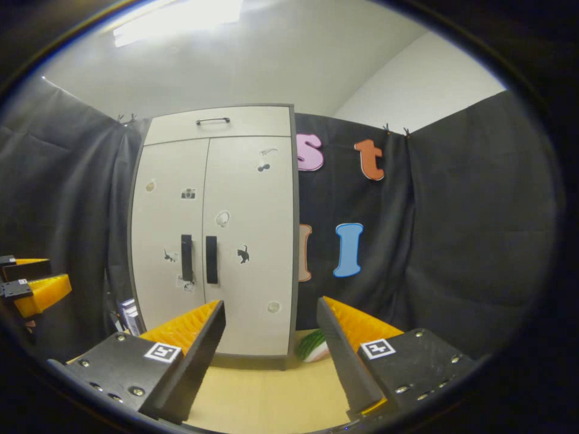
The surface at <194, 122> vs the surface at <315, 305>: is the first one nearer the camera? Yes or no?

Yes

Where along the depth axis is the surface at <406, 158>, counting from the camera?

41.6 inches

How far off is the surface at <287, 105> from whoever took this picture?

23.3 inches

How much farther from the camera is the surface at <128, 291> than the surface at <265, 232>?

7.0 inches

